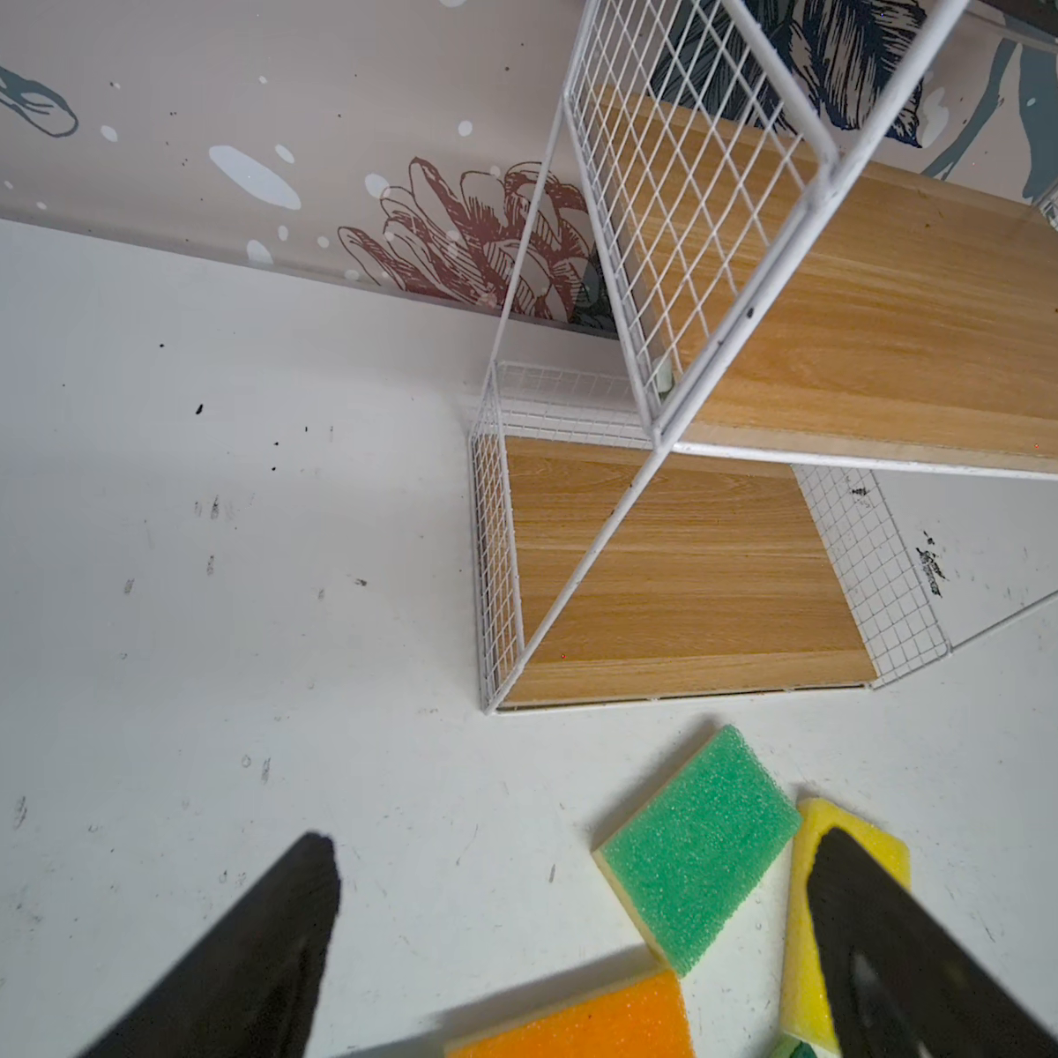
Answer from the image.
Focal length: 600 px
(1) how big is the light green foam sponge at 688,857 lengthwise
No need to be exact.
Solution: 116 mm
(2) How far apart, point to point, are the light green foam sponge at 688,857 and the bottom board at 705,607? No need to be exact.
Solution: 155 mm
